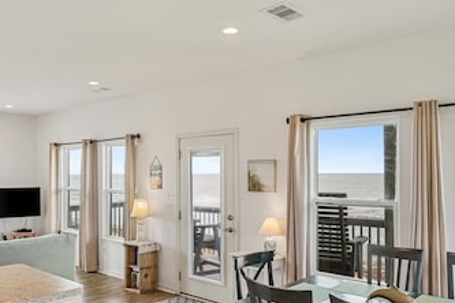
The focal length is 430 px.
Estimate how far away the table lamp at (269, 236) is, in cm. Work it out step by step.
Endpoints: (271, 217), (271, 251)
True span ≈ 36.9 cm
Span in the image = 251 - 217 = 34 px
Distance from the camera = focal length × true span / span in the image = 430 × 36.9 / 34 = 466.7 cm
